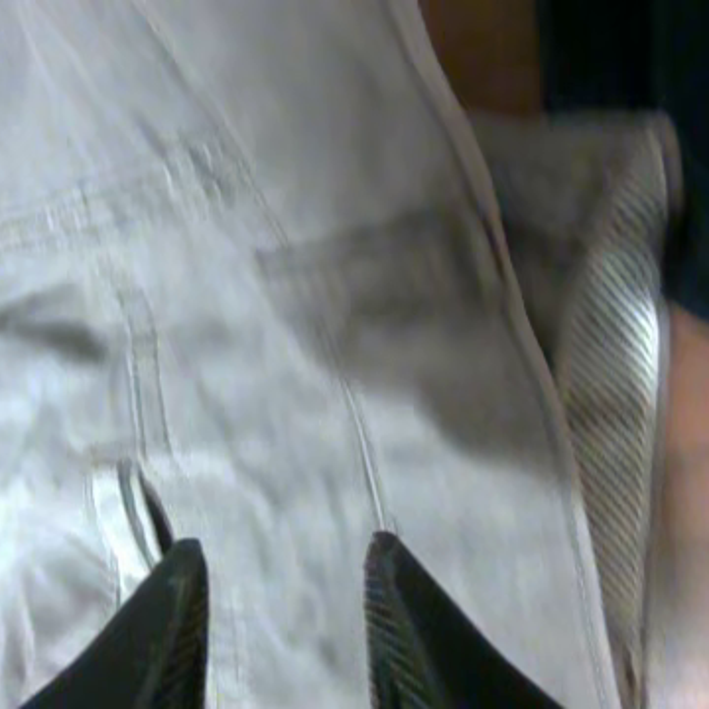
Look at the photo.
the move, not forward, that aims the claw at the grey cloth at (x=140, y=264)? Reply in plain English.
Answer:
That's 39mm to the left and 20mm up.
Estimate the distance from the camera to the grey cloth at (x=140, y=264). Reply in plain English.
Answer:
The grey cloth at (x=140, y=264) sits about 177mm away.
